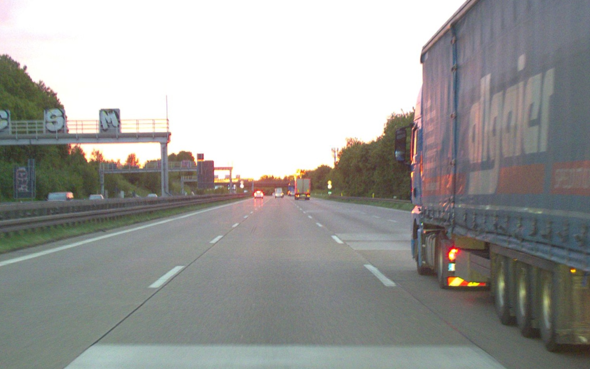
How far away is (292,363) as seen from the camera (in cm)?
1168

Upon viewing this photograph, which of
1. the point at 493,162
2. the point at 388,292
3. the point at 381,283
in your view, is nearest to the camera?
the point at 493,162

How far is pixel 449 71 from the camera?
21208 millimetres

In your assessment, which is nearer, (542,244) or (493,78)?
(542,244)

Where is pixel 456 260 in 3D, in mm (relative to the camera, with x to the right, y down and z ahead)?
(2458, 1155, 20615)

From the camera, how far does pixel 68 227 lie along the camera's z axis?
144ft

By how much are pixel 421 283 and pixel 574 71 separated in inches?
391

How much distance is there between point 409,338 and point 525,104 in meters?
2.80

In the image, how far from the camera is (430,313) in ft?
54.1

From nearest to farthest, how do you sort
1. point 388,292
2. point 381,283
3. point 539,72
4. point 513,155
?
point 539,72 < point 513,155 < point 388,292 < point 381,283

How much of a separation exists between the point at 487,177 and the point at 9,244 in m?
17.6

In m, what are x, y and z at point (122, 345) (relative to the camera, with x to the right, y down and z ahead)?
(-1.64, 1.52, 12.82)

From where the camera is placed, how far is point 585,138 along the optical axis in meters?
11.5

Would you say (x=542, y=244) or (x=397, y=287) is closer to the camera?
(x=542, y=244)

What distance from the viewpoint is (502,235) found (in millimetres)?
15947

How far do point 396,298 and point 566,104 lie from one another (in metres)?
6.97

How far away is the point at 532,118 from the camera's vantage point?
13.9 m

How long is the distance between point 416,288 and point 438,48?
3947 millimetres

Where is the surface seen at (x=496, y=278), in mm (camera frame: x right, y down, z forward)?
(2526, 1174, 16948)

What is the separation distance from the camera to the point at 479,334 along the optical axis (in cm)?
1416

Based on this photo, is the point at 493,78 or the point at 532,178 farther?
the point at 493,78

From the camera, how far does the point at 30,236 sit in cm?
3709

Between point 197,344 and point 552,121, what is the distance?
399cm
